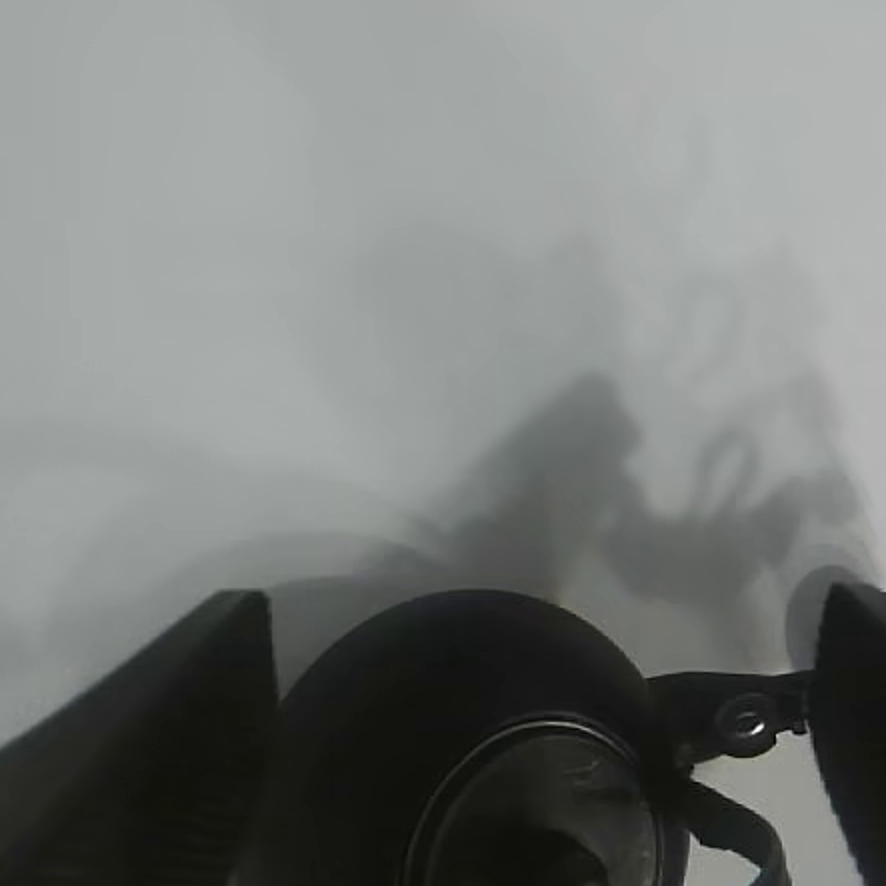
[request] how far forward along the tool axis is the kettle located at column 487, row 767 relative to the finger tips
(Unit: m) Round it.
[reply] 0.10
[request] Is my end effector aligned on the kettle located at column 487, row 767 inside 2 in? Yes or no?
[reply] no
